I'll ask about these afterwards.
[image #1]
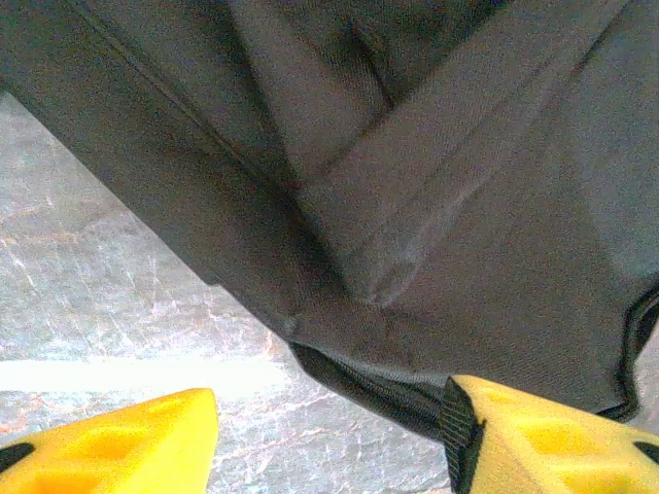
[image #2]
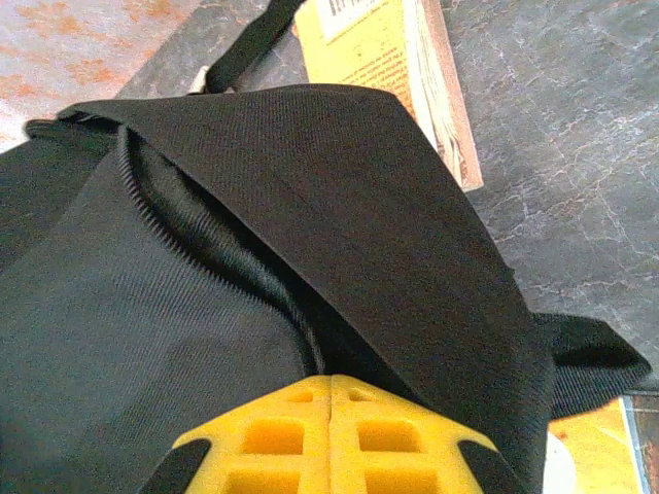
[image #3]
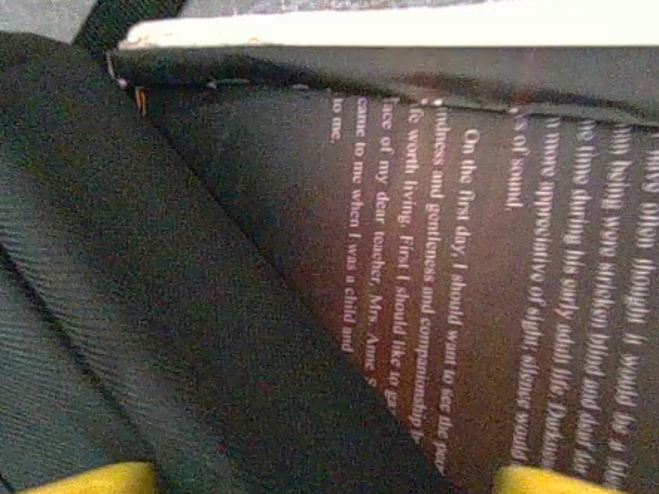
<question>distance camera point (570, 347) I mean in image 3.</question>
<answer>4.7 inches</answer>
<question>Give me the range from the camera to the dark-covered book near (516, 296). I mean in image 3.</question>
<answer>4.8 inches</answer>
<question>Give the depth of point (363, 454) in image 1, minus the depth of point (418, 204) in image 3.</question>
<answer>7.2 inches</answer>
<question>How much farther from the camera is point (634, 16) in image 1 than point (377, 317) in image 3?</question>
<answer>2.5 inches</answer>
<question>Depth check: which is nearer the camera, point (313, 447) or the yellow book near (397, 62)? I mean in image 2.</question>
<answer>point (313, 447)</answer>
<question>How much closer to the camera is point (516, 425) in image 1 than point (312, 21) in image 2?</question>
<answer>9.4 inches</answer>
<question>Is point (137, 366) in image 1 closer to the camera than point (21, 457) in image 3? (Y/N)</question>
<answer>N</answer>
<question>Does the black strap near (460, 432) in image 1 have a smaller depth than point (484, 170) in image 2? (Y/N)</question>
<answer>Y</answer>
